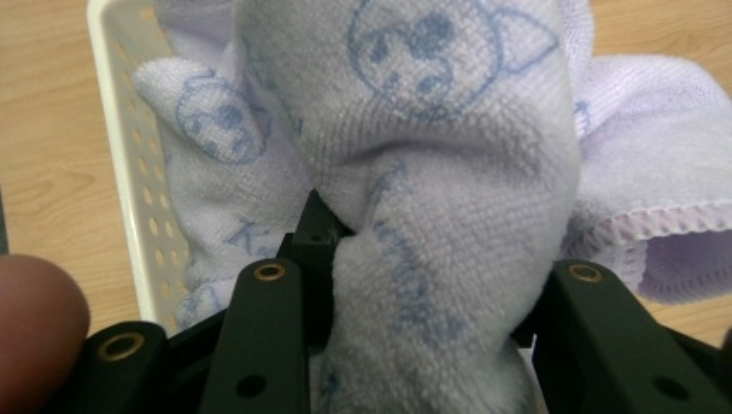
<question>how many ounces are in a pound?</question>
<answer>there are 16 ounces in a pound.</answer>
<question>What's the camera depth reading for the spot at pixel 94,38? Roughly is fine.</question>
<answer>7 inches</answer>
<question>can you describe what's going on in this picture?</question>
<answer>a black gripper is around a bunched-up, pale lavender cloth with blue cartoon animal faces on it. part of the cloth is over a cream plastic basket with small holes, on a light wood surface. a blurry, reddish-brown rounded thing that looks like a fingertip shows at the left edge.</answer>
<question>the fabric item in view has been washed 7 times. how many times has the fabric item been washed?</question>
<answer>it's been washed 7 times.</answer>
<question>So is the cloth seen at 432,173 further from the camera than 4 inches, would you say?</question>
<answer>no</answer>
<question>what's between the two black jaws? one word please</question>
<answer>cloth</answer>
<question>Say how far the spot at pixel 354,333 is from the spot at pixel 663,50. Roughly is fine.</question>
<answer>14 inches</answer>
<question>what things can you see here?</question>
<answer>there's a patterned pale cloth, a cream basket with holes, black gripper jaws, a light wood surface and what looks like a fingertip.</answer>
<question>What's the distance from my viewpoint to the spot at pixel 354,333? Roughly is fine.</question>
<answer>3 inches</answer>
